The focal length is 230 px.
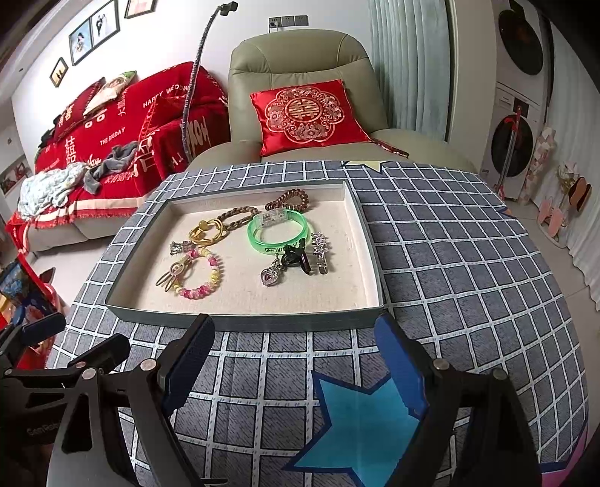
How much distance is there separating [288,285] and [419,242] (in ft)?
0.583

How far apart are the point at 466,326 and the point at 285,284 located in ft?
0.653

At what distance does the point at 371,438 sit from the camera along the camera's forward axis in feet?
0.406

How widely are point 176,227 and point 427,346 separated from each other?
1.216ft

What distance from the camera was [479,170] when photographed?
0.910m

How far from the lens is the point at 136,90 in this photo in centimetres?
105.2

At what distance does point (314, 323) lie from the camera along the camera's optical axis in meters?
0.186

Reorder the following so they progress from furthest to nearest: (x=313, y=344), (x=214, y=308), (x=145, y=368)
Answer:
1. (x=214, y=308)
2. (x=313, y=344)
3. (x=145, y=368)

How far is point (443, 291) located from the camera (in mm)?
215

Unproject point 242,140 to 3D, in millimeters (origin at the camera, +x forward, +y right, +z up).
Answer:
(1021, -271, 501)

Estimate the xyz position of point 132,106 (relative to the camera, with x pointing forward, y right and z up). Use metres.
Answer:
(1.101, -1.160, 0.995)

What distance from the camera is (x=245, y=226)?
1.034ft

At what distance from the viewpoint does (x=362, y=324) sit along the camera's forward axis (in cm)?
19.1

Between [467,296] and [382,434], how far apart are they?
0.564 feet

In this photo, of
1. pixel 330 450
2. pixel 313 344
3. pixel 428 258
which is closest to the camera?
pixel 330 450

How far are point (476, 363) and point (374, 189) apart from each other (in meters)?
0.302

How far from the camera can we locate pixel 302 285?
23.6 cm

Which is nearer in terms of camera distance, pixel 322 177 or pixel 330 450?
pixel 330 450

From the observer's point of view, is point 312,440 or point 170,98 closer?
point 312,440

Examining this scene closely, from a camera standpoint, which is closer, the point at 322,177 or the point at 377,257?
the point at 377,257

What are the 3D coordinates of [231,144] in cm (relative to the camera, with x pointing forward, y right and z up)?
(83.0, -26.6, 39.1)

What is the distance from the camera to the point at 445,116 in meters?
0.766

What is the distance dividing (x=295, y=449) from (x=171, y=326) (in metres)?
0.169
